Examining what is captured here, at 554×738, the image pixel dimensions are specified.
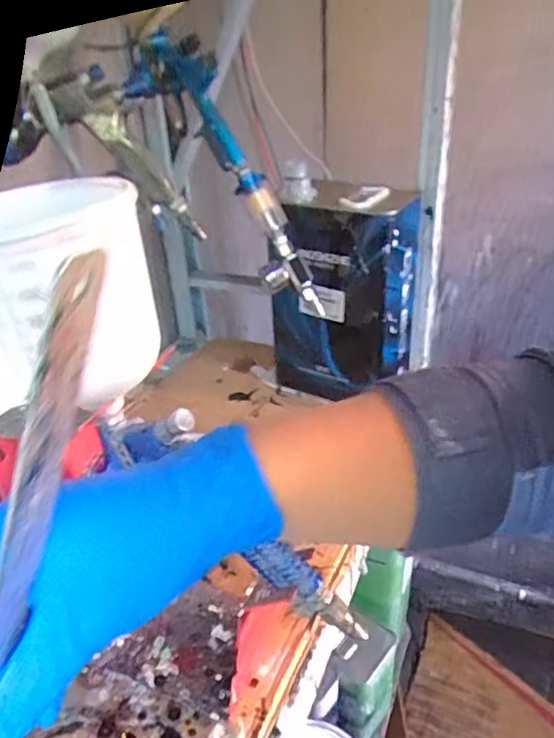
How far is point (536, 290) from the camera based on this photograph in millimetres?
1399

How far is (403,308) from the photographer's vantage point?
2.341 feet

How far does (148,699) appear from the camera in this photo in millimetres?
436

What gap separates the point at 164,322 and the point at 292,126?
0.453 metres

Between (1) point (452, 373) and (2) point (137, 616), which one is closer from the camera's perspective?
(2) point (137, 616)

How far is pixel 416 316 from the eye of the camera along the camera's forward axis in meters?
0.770

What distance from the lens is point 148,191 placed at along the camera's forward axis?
1.838ft

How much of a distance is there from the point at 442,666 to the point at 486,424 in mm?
1299

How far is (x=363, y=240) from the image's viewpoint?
2.306 feet

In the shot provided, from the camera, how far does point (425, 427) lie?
274 millimetres

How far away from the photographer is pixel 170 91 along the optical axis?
659 millimetres

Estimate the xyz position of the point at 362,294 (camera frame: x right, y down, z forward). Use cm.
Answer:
(10.0, -8.7, 68.9)

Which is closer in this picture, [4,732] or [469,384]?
[4,732]

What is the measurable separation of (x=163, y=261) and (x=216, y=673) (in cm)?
61.9

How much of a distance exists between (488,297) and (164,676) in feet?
4.108

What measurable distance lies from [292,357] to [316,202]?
20.7 centimetres

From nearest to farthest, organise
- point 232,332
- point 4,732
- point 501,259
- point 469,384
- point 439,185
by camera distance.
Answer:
point 4,732 → point 469,384 → point 439,185 → point 232,332 → point 501,259

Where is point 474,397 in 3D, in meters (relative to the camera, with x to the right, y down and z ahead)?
(0.098, 0.014, 0.290)

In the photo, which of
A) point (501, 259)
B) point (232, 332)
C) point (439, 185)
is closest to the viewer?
point (439, 185)

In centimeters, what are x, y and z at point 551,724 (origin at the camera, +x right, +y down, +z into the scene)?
(58.2, 75.4, 124.0)

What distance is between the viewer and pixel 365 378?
76.3cm

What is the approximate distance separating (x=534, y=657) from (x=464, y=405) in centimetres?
133.0

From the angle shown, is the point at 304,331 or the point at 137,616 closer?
the point at 137,616
